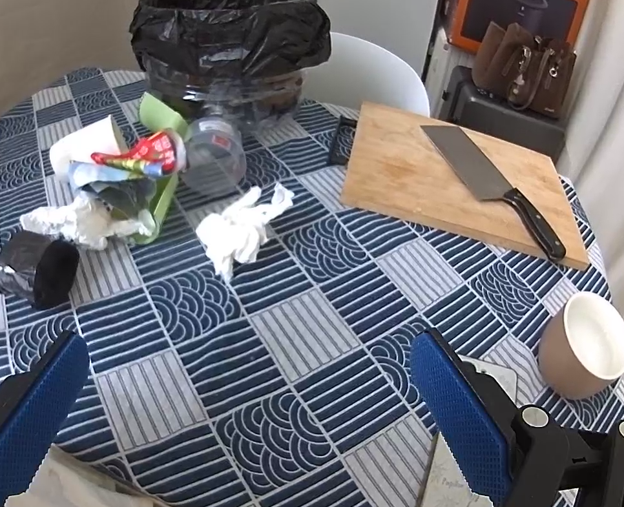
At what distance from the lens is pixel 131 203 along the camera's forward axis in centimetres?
35.8

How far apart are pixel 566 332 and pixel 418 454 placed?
0.169 metres

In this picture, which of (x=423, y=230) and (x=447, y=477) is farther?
(x=423, y=230)

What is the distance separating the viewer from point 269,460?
27.2 cm

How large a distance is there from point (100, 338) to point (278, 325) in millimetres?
160

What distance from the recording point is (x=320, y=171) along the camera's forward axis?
1.666 ft

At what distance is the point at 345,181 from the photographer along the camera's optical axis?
0.473m

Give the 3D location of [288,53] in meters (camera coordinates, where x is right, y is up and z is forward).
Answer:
(-0.021, 0.233, 0.424)

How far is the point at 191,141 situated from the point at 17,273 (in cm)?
22.9

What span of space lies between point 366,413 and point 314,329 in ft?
0.297

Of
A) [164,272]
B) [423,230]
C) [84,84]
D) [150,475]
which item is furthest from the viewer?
[84,84]

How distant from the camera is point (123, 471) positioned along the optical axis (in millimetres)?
243

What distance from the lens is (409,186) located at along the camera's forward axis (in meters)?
0.484

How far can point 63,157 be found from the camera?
1.293ft

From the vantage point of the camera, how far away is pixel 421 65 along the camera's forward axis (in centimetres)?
143.5

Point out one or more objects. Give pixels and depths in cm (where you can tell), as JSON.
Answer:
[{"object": "brown cup", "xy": [586, 352]}, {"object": "black bag roll", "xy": [37, 271], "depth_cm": 29.2}, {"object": "patterned table", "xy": [311, 329], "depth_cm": 35.5}, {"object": "white chair", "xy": [382, 71], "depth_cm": 69.1}]

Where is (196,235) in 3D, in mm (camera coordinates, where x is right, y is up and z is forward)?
(-122, 19, 409)

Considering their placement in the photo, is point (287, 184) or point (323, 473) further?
point (287, 184)
